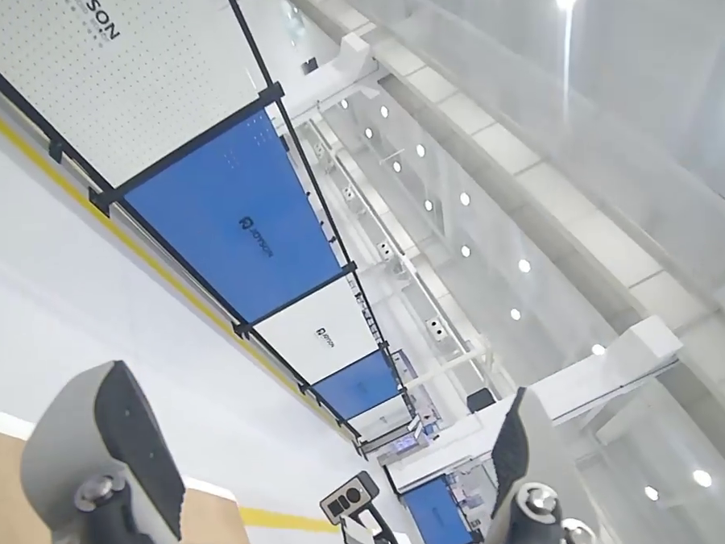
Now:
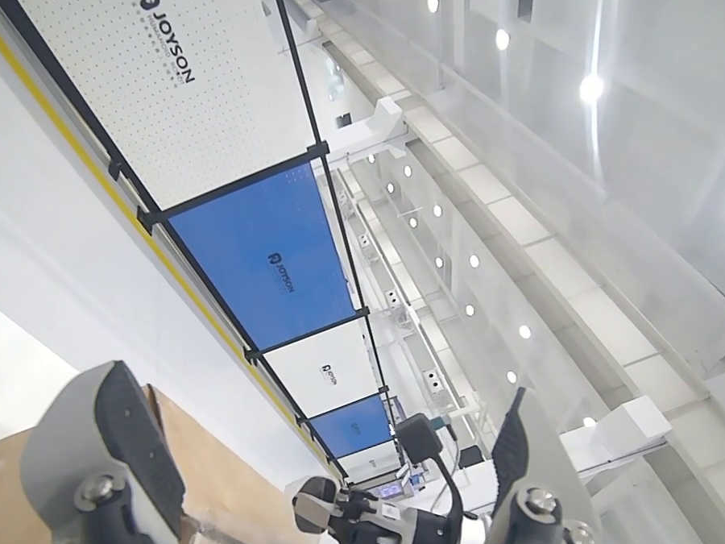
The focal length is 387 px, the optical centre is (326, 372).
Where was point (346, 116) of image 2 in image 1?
[312, 61]
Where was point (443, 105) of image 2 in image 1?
[412, 33]
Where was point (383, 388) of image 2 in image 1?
[383, 344]
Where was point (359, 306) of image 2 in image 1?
[345, 262]
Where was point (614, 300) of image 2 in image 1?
[614, 220]
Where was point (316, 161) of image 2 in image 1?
[271, 107]
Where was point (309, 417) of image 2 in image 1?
[312, 383]
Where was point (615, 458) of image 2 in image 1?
[627, 382]
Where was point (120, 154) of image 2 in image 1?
[57, 133]
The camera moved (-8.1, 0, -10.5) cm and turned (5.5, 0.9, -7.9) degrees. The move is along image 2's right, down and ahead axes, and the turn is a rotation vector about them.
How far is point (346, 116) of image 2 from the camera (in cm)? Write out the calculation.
Same point in image 1: (312, 61)
Lens distortion: too large to triangulate
Estimated depth ~ 935.0 cm
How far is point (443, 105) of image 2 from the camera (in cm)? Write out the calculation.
Same point in image 1: (412, 33)
Lens distortion: too large to triangulate
Estimated depth ~ 952.9 cm
